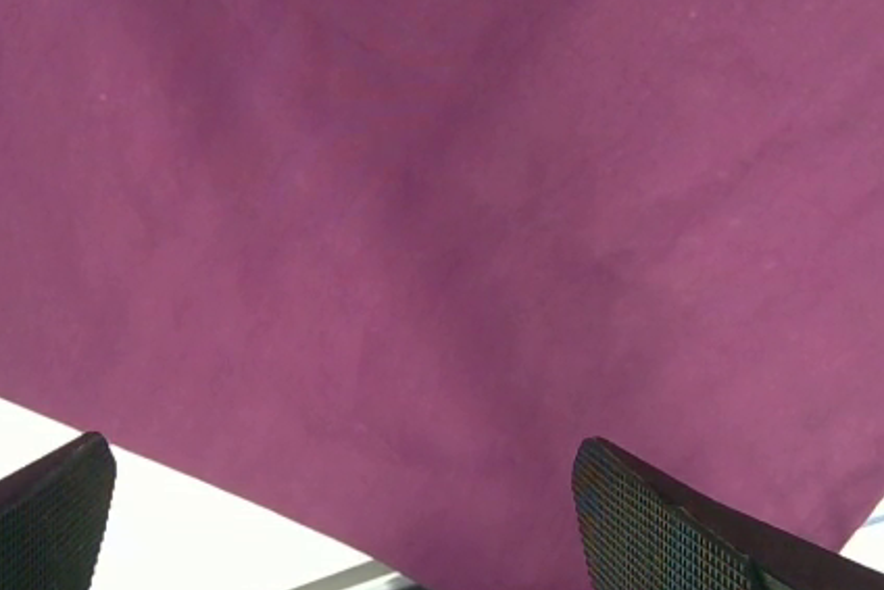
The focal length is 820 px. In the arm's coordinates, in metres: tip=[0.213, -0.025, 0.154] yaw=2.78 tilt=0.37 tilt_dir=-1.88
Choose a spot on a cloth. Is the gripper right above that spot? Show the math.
Cloth: at (349, 171)
Where the gripper would land: (354, 196)
Error right in the image ≈ -0.002 m
Error up in the image ≈ 0.009 m
Image right, in the arm's axes = (cos(yaw), sin(yaw)) = (cos(2.78), sin(2.78)) = (-0.935, 0.354)
Image up, in the arm's axes = (-sin(yaw), cos(yaw)) = (-0.354, -0.935)
Move = error right · image right + error up · image up = -0.002 · (-0.935, 0.354) + 0.009 · (-0.354, -0.935) = (-0.001, -0.009) m
Goal = tip + move = (0.213, -0.025) + (-0.001, -0.009) = (0.212, -0.034) m
Distance to move = √((-0.001)² + (-0.009)²) = 0.009 m
Lined up (within 0.02 m)? 0.009 < 0.02, so yes
